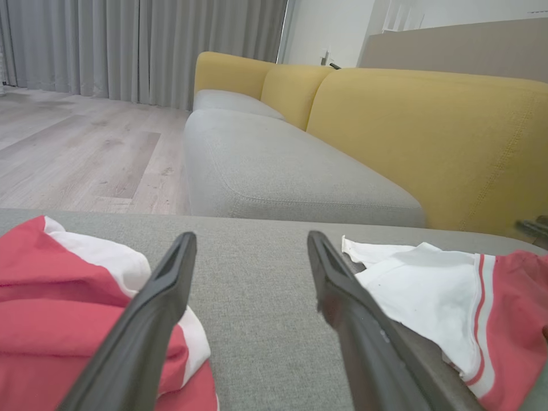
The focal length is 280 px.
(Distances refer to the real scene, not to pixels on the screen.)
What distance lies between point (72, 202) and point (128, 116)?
1.755 meters

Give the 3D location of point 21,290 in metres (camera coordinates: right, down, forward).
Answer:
(-0.147, 0.049, 0.144)

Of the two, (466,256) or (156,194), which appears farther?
(156,194)

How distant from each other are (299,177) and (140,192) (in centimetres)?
82.2

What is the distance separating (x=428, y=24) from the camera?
1.619 m

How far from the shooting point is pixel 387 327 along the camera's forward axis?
0.223 ft

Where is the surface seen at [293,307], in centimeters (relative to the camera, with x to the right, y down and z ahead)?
(1.7, 8.8, 23.8)

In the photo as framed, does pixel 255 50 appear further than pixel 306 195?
Yes

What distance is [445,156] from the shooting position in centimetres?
77.4

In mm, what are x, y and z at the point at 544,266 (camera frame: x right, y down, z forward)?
(284, 65, 301)

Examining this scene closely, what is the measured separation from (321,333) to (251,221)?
211 millimetres

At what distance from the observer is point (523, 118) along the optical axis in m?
0.638

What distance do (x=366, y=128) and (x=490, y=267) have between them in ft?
3.018

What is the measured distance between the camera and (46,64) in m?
2.762

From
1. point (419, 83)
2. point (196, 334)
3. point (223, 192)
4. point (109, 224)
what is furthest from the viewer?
point (419, 83)

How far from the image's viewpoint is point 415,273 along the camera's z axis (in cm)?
27.1

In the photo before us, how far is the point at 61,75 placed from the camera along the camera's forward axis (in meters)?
2.843

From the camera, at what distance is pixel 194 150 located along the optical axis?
0.953 m

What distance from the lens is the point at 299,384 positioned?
178mm

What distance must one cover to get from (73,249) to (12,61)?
3.895 meters

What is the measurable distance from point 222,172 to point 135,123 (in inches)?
79.64

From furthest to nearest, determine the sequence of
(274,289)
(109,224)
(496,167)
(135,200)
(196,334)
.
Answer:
(135,200) > (496,167) > (109,224) > (274,289) > (196,334)

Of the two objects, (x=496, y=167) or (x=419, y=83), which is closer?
(x=496, y=167)
